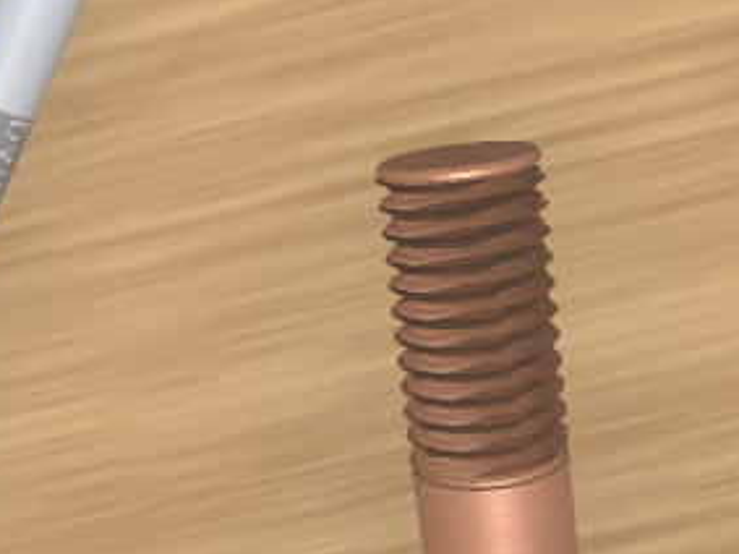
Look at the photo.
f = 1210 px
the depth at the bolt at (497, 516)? 0.141 metres
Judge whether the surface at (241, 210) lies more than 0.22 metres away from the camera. no
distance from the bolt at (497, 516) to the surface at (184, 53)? 0.070 metres
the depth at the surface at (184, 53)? 0.155 metres
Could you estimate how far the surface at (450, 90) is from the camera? 0.157 metres
